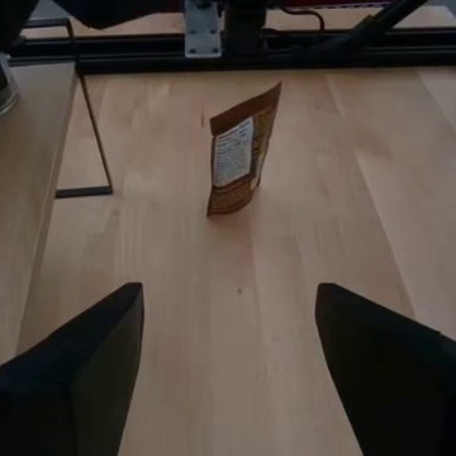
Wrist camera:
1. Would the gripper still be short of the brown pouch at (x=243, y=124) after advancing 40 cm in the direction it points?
nope
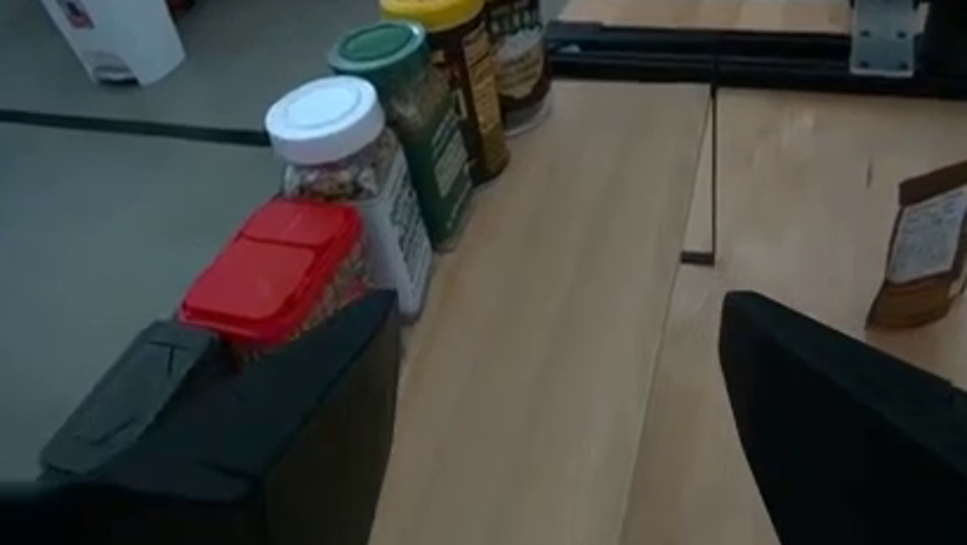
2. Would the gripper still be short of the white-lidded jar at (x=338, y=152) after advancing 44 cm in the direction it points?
nope
